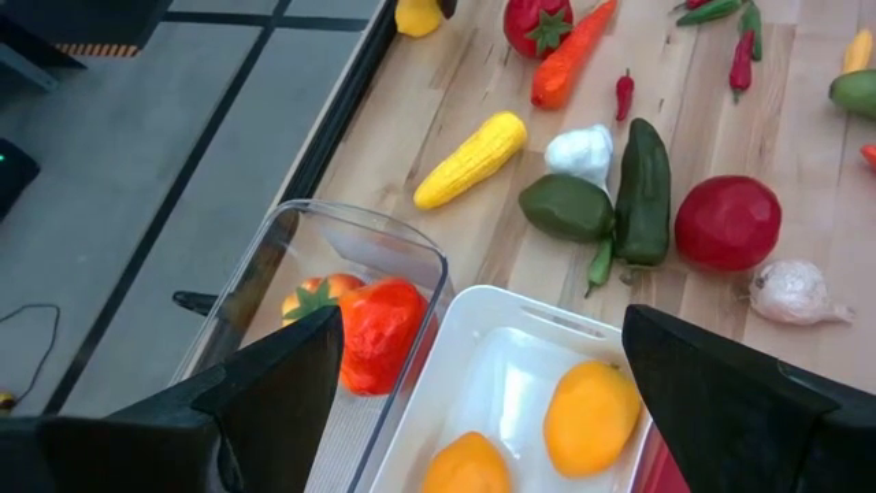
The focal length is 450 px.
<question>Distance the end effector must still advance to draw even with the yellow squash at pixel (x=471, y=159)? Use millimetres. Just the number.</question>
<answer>301</answer>
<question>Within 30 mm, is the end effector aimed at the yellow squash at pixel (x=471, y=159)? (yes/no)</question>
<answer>yes</answer>
